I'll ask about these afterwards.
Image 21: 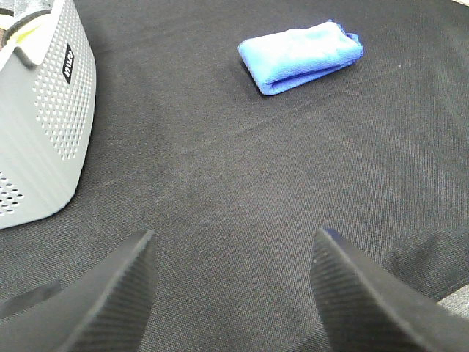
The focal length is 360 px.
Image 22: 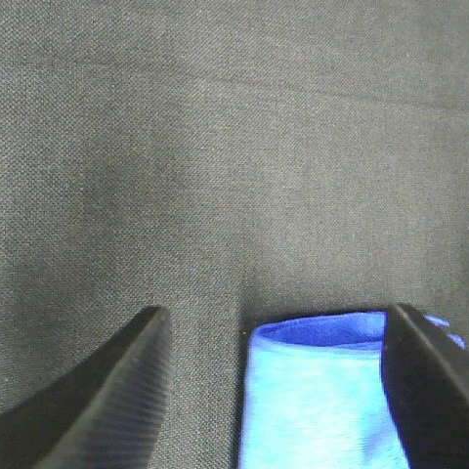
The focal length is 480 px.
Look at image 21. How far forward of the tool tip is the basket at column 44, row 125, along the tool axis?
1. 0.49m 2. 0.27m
2.
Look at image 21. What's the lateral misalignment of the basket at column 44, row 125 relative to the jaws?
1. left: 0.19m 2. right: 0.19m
1.
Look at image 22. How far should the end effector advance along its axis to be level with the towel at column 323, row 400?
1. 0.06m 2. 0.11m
2.
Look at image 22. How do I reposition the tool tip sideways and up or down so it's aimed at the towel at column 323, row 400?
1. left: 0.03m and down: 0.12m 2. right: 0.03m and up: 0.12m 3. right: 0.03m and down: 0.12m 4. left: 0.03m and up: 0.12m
3.
